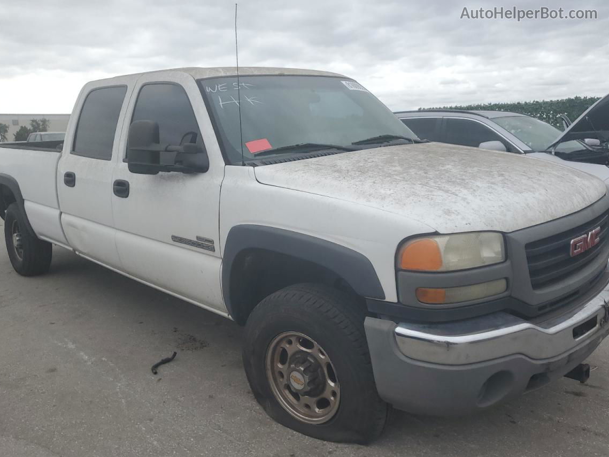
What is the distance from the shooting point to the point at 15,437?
2941 mm

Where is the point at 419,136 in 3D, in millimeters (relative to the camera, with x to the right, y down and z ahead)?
(1516, -1212, 7491)

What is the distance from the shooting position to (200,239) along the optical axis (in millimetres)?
3301

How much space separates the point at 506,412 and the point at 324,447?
1.05 meters

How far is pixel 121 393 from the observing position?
3.40 metres

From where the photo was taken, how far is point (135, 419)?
10.2 ft

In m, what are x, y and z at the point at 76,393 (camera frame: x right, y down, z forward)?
(-1.38, 1.00, 3.41)

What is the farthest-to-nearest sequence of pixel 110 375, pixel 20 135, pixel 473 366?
pixel 20 135, pixel 110 375, pixel 473 366

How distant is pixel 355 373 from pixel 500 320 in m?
0.66

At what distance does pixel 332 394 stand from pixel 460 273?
90 centimetres

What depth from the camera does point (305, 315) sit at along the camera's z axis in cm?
265

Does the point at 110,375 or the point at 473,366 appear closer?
the point at 473,366

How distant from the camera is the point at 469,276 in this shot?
2304 mm

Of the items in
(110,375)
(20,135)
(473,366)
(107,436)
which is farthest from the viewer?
(20,135)

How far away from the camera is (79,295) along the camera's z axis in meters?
5.31

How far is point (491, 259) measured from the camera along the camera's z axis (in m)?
2.36

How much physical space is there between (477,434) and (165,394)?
1776 millimetres

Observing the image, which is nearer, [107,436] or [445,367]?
[445,367]

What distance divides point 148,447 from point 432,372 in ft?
4.91

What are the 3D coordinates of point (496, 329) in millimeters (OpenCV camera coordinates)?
(781, 409, 2327)

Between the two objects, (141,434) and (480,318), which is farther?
(141,434)

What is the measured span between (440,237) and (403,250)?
16 cm

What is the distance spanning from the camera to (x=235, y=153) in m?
3.20
